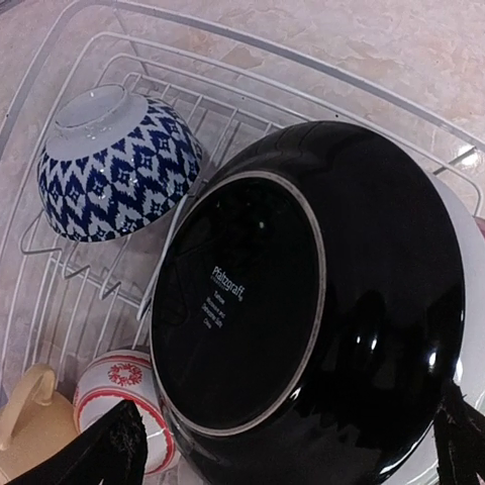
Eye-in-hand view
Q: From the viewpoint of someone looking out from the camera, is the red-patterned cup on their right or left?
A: left
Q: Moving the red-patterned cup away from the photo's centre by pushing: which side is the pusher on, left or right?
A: right
